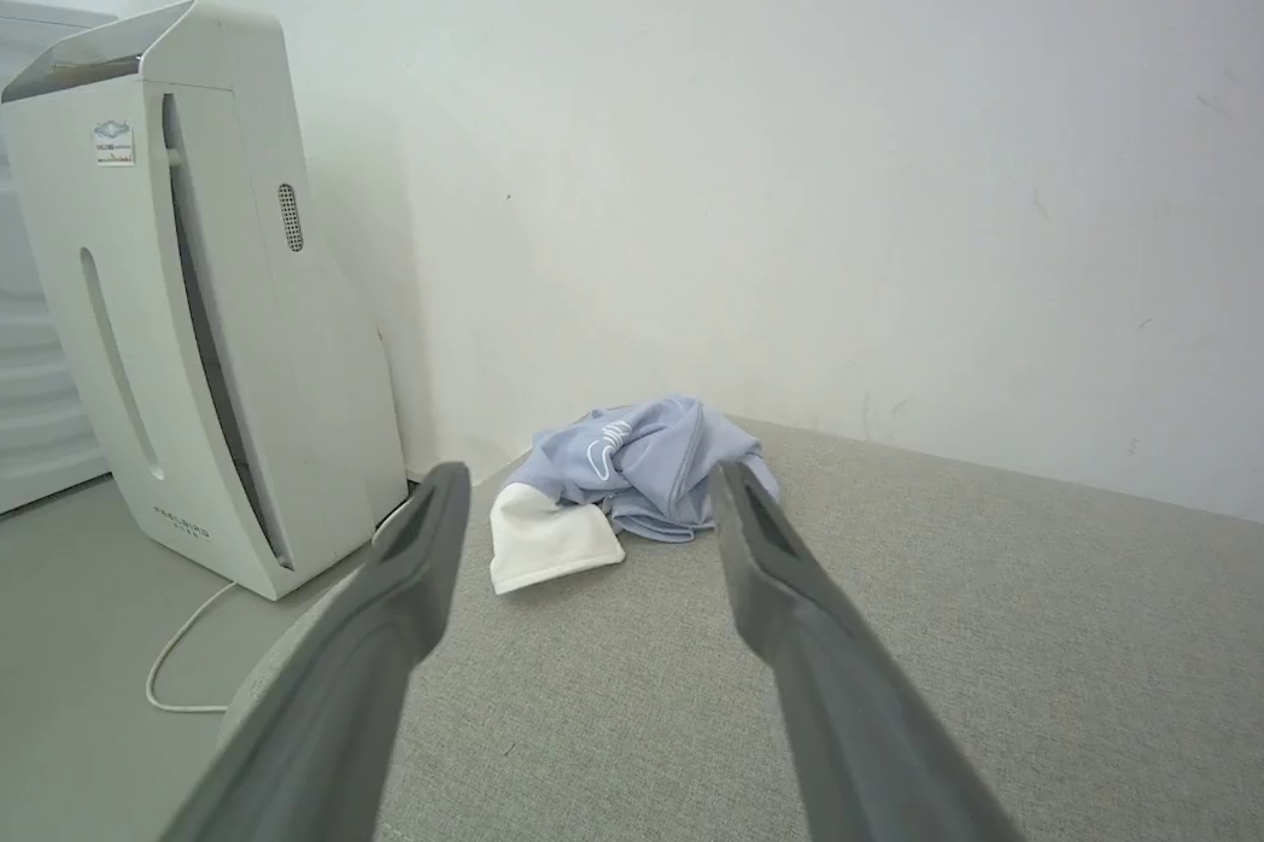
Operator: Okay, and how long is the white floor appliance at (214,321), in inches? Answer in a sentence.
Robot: The length of the white floor appliance at (214,321) is about 31.1 inches.
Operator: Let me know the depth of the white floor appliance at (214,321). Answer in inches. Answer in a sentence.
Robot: The camera sees the white floor appliance at (214,321) at a depth of 29.2 inches.
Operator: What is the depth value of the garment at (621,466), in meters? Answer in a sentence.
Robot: In camera coordinates, the garment at (621,466) has a depth of 0.396 meters.
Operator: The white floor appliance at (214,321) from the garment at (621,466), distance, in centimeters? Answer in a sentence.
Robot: The 3D distance between the white floor appliance at (214,321) and the garment at (621,466) comes to 62.7 centimeters.
